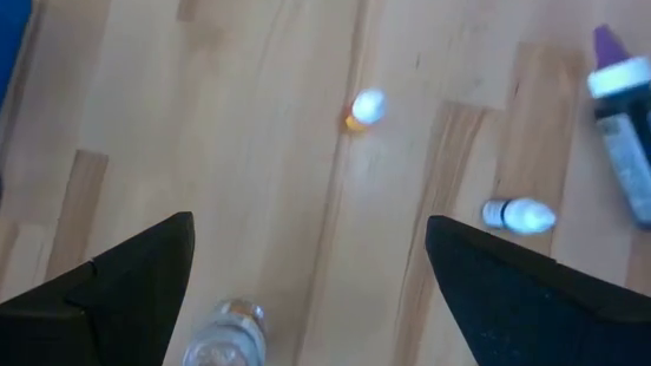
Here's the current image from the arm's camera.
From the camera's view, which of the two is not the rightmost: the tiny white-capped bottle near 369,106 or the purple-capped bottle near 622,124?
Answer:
the tiny white-capped bottle
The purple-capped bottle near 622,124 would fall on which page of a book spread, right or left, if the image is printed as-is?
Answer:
right
